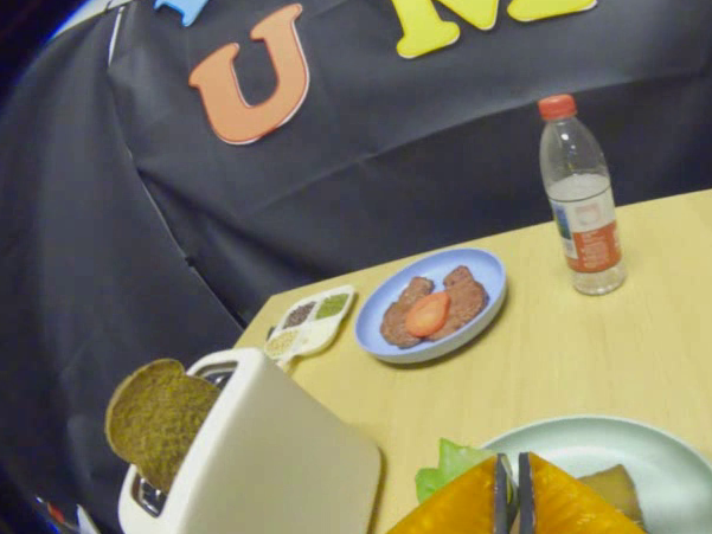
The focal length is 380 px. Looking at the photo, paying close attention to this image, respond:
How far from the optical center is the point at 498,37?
525 millimetres

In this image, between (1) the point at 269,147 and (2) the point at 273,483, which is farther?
(1) the point at 269,147

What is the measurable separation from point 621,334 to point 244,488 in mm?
348

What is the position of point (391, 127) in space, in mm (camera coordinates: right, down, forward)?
(46, -304, 691)

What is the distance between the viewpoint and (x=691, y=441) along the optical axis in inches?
6.17

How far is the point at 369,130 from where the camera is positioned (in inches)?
28.02

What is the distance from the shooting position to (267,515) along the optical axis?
0.609 ft

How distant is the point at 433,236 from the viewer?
0.770 metres

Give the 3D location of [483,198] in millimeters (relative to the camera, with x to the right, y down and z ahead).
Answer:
(235, -152, 685)

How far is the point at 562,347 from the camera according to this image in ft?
1.036

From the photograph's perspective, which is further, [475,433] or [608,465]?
[475,433]

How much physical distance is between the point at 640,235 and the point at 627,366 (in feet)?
0.881

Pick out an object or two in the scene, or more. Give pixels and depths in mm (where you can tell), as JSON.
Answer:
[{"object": "plate", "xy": [688, 487], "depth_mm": 125}, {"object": "toaster", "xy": [262, 475], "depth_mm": 203}, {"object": "greens", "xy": [446, 465]}]

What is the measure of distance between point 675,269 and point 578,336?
15.9 cm

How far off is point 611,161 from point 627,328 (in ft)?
1.396

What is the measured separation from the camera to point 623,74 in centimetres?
44.8

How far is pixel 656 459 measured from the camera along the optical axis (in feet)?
0.514
